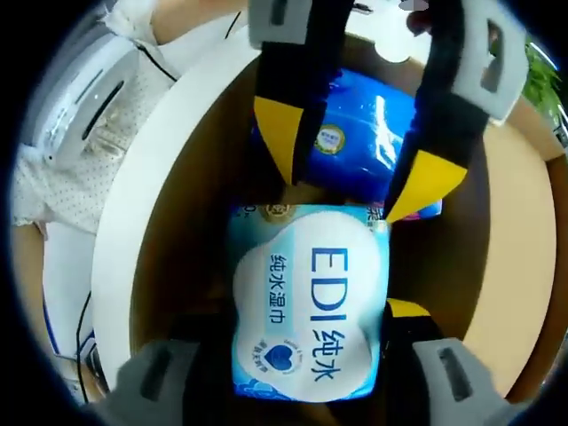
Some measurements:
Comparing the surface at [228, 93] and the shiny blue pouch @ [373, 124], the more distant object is the shiny blue pouch @ [373, 124].
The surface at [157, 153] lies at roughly 159 mm from the camera.
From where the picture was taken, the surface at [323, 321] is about 71 mm away.
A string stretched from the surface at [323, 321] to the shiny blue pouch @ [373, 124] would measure 116 mm.
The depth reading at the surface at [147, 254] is 62 mm.
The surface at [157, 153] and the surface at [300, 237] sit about 198 mm from each other.
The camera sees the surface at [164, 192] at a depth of 65 mm.
